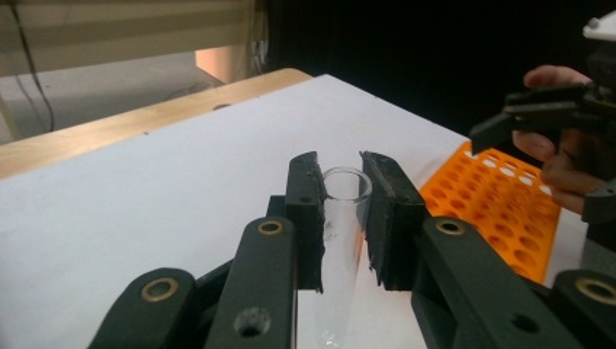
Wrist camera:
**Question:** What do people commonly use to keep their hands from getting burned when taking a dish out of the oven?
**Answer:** Oven mitts

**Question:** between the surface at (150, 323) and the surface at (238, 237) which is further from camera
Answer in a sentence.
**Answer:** Of the surface at (150, 323) and the surface at (238, 237), the camera is farther from the surface at (238, 237).

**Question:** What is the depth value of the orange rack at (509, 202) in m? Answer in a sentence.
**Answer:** The z-distance from the camera to the orange rack at (509, 202) is 0.334m.

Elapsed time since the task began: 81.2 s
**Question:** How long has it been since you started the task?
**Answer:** 81.2 s

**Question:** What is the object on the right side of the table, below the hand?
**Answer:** It is an orange rack full of round holes.

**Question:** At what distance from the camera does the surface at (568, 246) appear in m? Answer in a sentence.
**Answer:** The photo places the surface at (568, 246) at a depth of 0.356m.

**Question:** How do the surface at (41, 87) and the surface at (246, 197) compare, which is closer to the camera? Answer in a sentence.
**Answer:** For the surface at (41, 87) versus the surface at (246, 197), closer to the camera is the surface at (246, 197).

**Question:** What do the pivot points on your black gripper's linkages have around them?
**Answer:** Brass-coloured rings

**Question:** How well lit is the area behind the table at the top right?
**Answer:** Very dark, almost black

